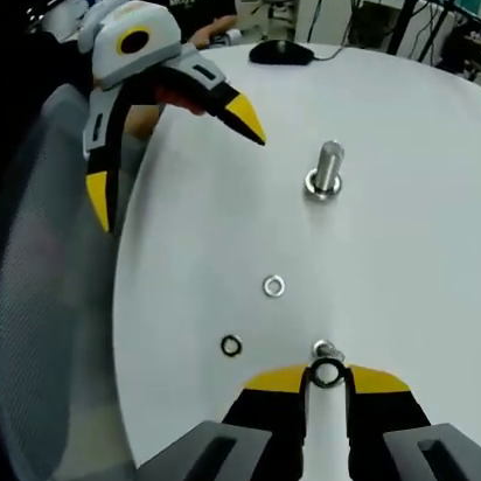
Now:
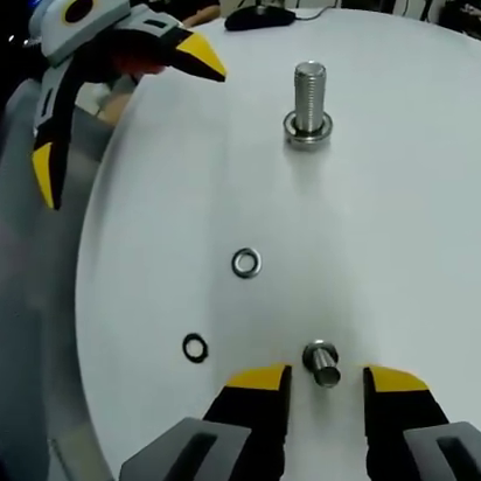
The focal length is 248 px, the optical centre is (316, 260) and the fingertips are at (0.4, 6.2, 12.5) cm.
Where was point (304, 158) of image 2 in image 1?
[318, 208]
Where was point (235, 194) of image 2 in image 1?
[264, 231]
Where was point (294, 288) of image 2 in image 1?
[307, 307]
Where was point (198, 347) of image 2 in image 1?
[234, 345]
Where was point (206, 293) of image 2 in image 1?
[240, 306]
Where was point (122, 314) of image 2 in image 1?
[162, 318]
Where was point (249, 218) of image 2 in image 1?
[274, 252]
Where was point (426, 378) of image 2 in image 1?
[407, 380]
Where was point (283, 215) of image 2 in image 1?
[301, 252]
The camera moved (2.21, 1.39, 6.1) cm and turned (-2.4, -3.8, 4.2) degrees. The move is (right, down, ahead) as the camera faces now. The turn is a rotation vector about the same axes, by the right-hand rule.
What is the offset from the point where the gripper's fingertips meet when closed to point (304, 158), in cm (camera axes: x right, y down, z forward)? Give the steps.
Match in image 1: (318, 208)
Lens distortion: too large to triangulate
Depth by eye ≈ 17.1 cm
Right of the camera ≈ -0.9 cm
Down from the camera ≈ -7.5 cm
Offset = (right, down, depth) - fingertips = (-0.9, -7.5, 17.1) - (0.4, 6.2, 12.5) = (-1.3, -13.7, 4.6) cm
Is that point where the fingertips would close? no
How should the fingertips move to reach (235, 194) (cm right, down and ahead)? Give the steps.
Match in image 1: (264, 231)
Lens distortion: too large to triangulate
Depth by eye ≈ 16.1 cm
Right of the camera ≈ -5.6 cm
Down from the camera ≈ -4.6 cm
Offset = (right, down, depth) - fingertips = (-5.6, -4.6, 16.1) - (0.4, 6.2, 12.5) = (-6.0, -10.8, 3.6) cm
Is that point where the fingertips would close? no
